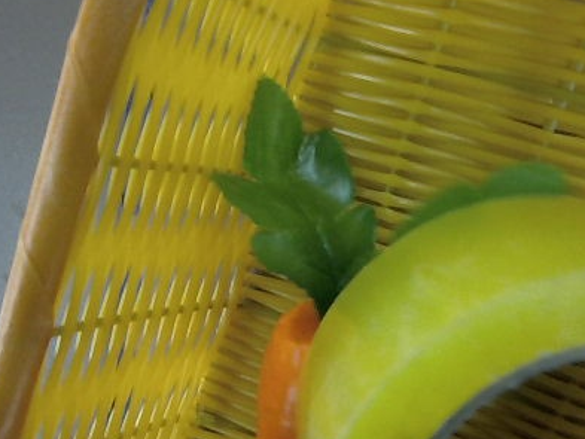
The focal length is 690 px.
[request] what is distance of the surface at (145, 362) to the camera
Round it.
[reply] 20 cm.
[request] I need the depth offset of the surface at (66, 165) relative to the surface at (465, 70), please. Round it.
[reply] -4 cm.
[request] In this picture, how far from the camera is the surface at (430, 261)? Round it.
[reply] 14 cm.
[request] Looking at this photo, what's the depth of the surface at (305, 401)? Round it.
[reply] 15 cm.
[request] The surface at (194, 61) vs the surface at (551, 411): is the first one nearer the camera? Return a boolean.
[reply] True
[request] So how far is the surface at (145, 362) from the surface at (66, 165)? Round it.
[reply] 7 cm.
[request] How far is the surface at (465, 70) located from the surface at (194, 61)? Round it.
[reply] 8 cm.
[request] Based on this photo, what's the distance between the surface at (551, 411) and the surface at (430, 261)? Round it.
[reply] 9 cm.
